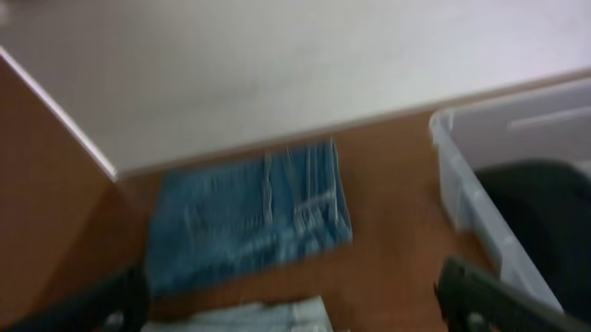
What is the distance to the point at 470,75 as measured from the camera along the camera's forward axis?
58.7 centimetres

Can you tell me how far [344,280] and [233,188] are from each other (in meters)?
0.228

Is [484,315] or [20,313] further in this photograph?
[20,313]

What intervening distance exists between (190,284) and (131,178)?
1.219 ft

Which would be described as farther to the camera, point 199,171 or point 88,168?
point 88,168

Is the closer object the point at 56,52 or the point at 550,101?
the point at 550,101

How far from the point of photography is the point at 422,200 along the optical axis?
0.446 metres

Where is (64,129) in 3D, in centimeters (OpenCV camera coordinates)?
(-47.8, -7.7, 61.0)

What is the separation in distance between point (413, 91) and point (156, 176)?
577 millimetres

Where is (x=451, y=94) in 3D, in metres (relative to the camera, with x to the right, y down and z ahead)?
(0.316, -0.148, 0.609)

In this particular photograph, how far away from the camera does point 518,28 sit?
1.732 feet

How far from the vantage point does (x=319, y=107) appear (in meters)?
0.632

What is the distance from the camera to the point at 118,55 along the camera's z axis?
21.69 inches

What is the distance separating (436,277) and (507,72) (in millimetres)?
460

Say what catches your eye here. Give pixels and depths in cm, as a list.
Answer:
- dark jeans [249, 217]: 44.1 cm

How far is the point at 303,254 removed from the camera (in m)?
0.412

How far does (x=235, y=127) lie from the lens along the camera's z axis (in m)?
0.664

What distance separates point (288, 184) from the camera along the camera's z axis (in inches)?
17.97
